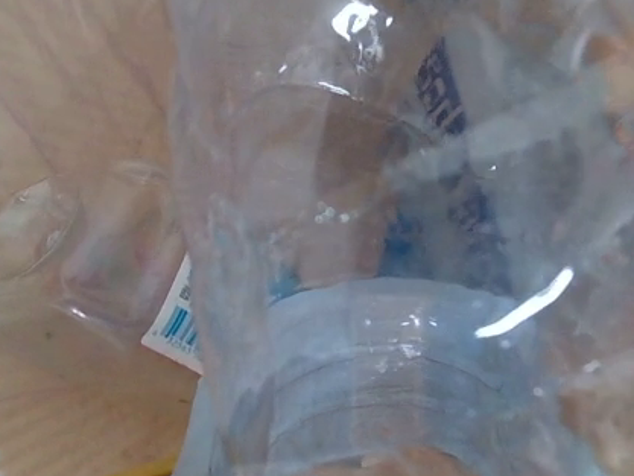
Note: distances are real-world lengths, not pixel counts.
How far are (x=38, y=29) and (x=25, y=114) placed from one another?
2.3 centimetres

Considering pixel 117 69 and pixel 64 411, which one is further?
pixel 117 69

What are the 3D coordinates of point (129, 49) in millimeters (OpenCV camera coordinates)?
(-59, -59, 193)

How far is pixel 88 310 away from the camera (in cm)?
13.5

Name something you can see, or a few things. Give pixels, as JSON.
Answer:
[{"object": "clear plastic bottle", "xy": [465, 272]}]

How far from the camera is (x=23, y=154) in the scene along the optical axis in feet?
0.532

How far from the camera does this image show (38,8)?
16.0 cm

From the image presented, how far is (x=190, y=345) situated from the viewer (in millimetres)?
143

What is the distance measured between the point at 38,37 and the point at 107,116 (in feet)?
0.109

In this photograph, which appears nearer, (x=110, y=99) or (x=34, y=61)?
(x=34, y=61)

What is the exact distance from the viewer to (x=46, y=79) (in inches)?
6.61

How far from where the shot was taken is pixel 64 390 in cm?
16.6

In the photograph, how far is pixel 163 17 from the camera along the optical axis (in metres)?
0.197

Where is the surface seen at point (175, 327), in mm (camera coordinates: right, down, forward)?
(-32, 21, 140)

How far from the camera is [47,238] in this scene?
0.146 meters

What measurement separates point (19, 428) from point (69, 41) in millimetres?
105
